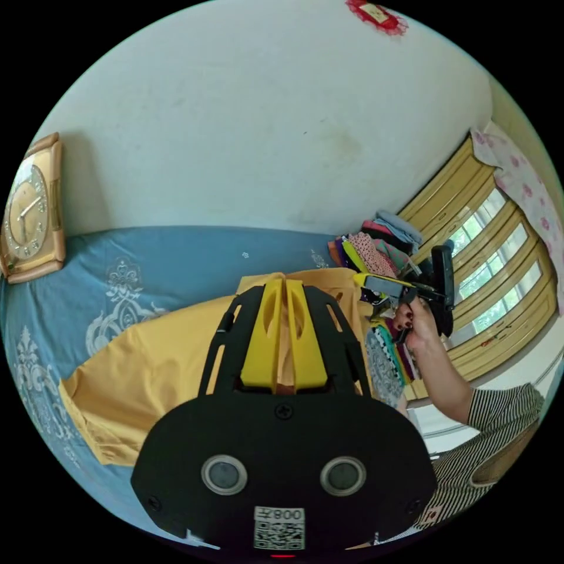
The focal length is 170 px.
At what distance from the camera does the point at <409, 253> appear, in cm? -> It's roughly 105.5 cm from the lens.
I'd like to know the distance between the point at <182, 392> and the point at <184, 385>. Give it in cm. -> My estimate is 1.6 cm.
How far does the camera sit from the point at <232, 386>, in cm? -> It's 5.9 cm away.
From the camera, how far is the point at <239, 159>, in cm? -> Somewhere near 43.1 cm.
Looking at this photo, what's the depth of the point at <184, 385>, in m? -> I'd say 0.266 m.
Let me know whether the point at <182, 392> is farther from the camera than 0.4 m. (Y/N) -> N
